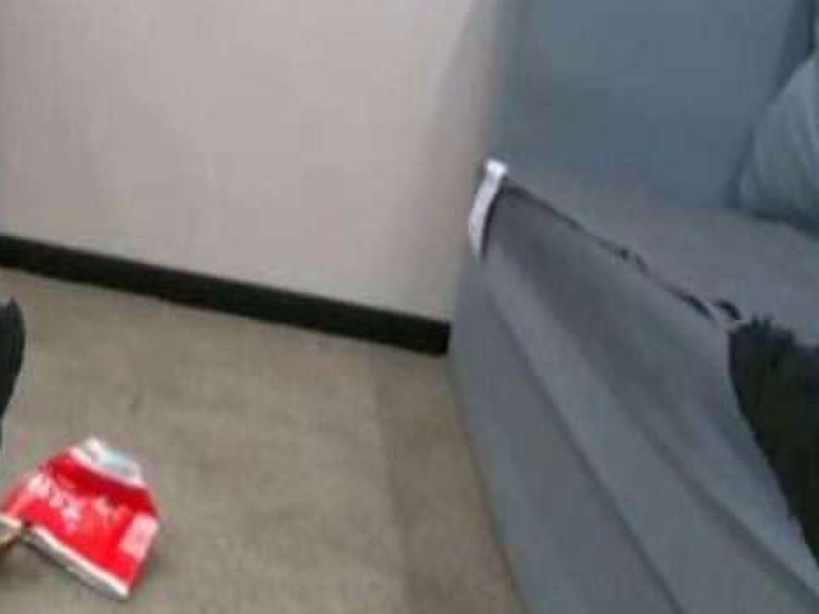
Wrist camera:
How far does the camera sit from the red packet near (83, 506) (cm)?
Depth: 82.1 cm.

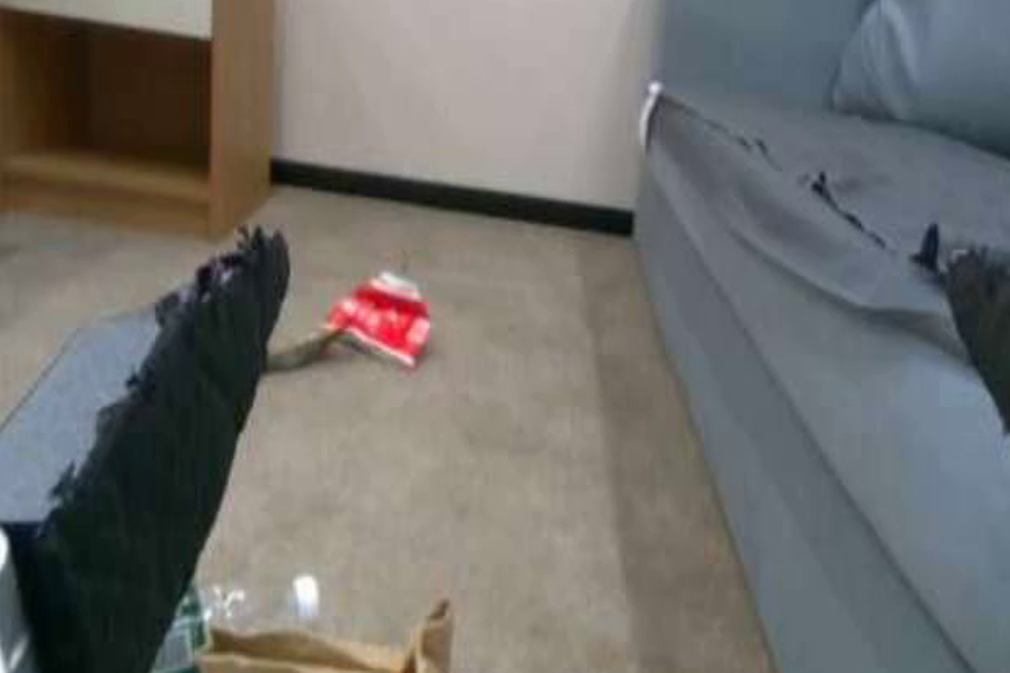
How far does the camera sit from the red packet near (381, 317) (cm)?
Depth: 116.4 cm.

